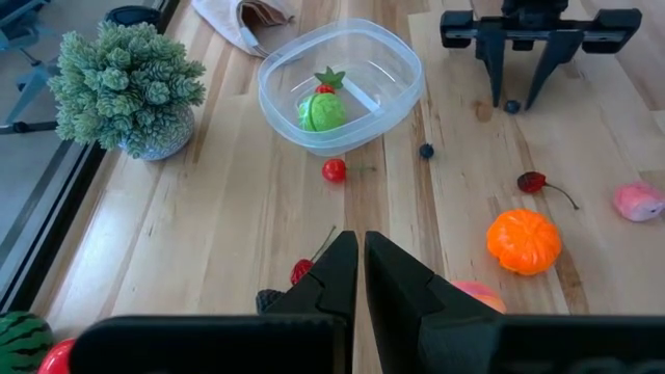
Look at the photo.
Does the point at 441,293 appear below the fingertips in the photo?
Yes.
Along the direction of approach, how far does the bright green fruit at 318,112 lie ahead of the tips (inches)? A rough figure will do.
That'd be 10 in.
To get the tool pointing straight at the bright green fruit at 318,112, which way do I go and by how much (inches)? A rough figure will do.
1 in left and 0 in up.
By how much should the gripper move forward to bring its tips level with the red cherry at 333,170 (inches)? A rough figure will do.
9 in along the approach axis.
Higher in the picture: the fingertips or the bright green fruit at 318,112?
In the picture, the bright green fruit at 318,112 appears higher than the fingertips.
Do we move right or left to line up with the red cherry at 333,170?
I'd say left.
